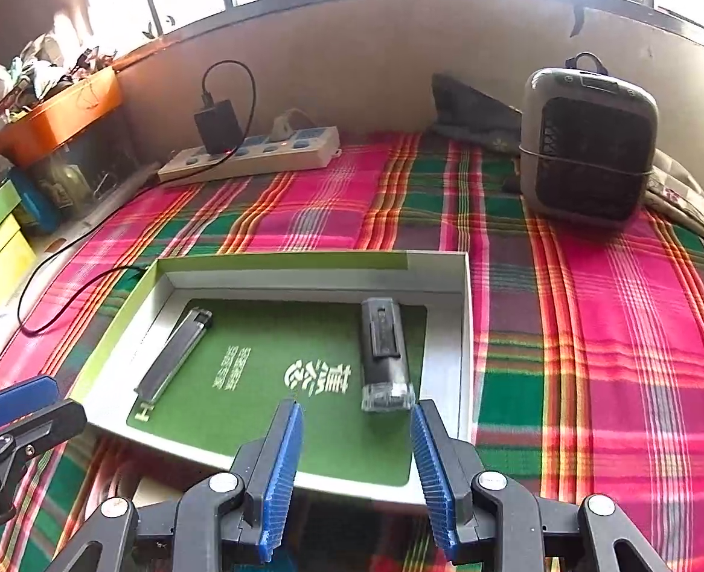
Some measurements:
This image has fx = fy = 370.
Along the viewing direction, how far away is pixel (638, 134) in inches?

Approximately 8.0 inches.

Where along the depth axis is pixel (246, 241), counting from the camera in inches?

Approximately 13.0 inches.

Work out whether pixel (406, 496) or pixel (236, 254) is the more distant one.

Pixel (236, 254).

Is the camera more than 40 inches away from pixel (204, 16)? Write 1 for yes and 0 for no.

0

